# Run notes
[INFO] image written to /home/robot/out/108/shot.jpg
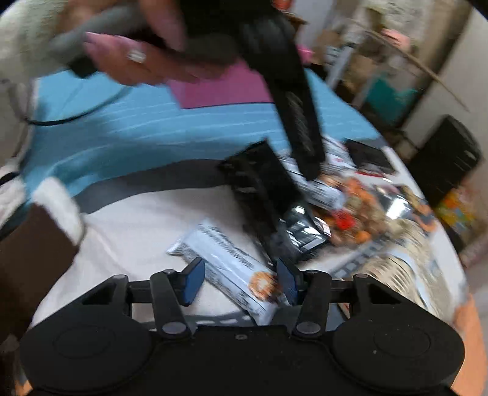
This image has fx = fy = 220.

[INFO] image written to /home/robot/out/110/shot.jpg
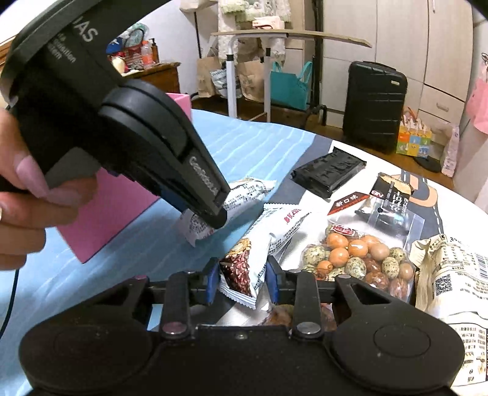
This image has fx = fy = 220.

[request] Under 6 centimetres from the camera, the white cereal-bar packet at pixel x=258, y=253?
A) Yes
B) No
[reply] B) No
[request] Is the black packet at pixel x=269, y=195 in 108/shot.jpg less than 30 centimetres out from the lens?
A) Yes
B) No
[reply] A) Yes
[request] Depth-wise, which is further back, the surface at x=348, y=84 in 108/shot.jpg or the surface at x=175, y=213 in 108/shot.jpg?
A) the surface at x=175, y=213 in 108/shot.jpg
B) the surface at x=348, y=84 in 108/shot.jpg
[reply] B) the surface at x=348, y=84 in 108/shot.jpg
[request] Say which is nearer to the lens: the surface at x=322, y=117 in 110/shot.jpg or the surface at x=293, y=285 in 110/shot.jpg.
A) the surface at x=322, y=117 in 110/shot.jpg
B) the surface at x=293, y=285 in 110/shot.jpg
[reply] B) the surface at x=293, y=285 in 110/shot.jpg
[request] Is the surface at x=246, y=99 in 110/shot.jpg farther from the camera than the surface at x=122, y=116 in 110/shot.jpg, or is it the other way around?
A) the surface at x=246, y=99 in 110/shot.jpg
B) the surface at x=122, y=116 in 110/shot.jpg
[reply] A) the surface at x=246, y=99 in 110/shot.jpg
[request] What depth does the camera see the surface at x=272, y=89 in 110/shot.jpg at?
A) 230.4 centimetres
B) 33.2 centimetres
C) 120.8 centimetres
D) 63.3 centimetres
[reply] C) 120.8 centimetres
